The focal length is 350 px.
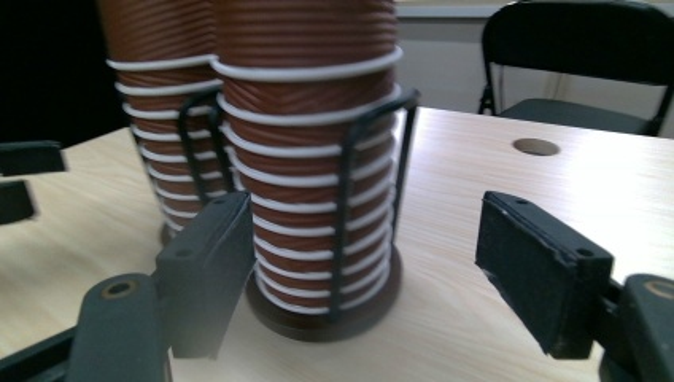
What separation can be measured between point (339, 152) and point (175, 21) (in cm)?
12.6

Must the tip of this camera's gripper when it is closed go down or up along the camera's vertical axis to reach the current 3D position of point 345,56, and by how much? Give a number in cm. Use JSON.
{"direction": "up", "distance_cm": 6.0}

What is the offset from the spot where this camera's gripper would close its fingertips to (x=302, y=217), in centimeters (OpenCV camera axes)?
(-2.4, 0.4, 5.1)

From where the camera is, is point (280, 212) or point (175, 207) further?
point (175, 207)

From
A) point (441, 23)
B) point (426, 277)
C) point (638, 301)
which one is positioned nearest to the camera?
point (638, 301)

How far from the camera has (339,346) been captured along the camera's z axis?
0.634 ft

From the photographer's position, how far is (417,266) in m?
0.244

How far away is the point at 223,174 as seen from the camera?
0.193m

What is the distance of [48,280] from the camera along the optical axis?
0.256 m

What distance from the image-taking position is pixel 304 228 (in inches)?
6.51

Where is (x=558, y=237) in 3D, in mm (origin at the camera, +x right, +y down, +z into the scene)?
(48, 10, 74)

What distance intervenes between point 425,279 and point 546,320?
162 mm

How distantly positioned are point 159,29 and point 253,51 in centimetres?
9.1

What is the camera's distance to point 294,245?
0.171 m

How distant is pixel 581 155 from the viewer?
1.231ft

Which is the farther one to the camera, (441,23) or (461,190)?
(441,23)

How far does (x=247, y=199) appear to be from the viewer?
3.77 inches

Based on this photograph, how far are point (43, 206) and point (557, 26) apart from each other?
1.013 metres

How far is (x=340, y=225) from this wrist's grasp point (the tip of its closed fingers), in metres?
0.048

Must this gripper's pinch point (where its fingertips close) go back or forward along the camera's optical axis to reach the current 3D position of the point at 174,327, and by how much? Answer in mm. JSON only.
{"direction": "back", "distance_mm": 43}

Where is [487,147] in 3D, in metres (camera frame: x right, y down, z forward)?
(0.179, -0.053, 0.407)

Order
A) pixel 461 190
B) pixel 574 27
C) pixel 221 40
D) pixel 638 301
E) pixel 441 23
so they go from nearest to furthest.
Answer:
pixel 638 301 < pixel 221 40 < pixel 461 190 < pixel 574 27 < pixel 441 23

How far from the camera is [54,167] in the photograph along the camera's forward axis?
0.254 metres

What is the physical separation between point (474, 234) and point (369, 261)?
0.398 feet

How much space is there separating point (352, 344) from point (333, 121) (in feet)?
0.415

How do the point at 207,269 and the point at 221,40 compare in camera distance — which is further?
the point at 221,40

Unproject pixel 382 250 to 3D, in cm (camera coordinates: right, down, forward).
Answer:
(2.7, 3.4, 19.9)
